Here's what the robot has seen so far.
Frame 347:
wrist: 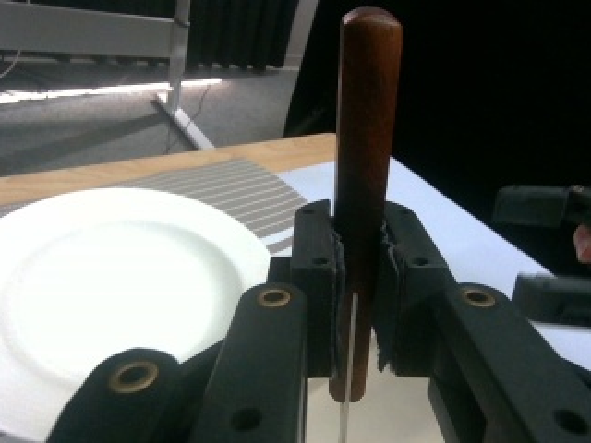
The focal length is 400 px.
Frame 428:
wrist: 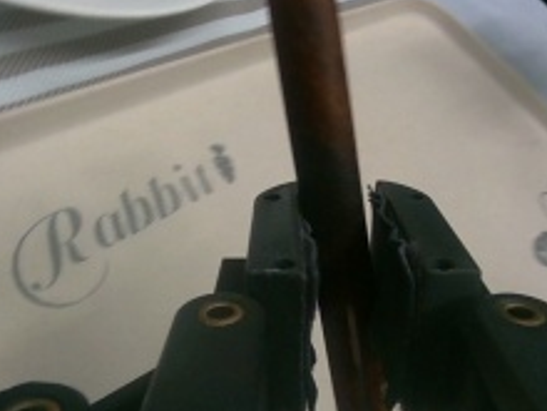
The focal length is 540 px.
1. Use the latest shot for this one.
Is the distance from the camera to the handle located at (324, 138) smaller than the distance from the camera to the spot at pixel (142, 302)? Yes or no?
yes
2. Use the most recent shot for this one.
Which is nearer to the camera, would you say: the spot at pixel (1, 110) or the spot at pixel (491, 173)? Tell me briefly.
The spot at pixel (1, 110).
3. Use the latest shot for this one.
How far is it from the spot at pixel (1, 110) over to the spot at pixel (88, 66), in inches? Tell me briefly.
1.8 inches
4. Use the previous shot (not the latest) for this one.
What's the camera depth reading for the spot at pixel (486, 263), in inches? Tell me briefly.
Looks like 18.8 inches.
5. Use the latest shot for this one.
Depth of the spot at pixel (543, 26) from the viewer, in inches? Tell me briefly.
The depth is 20.0 inches.
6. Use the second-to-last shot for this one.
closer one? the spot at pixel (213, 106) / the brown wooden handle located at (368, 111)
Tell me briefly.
The brown wooden handle located at (368, 111) sits closer.
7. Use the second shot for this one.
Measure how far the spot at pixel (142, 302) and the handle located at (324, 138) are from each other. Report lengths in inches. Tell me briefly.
Straight line: 4.6 inches.
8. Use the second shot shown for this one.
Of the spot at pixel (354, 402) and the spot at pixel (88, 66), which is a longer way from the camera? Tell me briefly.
The spot at pixel (88, 66) is farther.
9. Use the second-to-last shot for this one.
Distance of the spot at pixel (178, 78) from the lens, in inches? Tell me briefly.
Estimated at 68.7 inches.
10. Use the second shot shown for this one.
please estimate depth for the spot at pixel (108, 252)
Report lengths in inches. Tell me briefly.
About 7.3 inches from the camera.
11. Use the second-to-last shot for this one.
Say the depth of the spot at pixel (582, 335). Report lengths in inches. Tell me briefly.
It's roughly 16.4 inches from the lens.
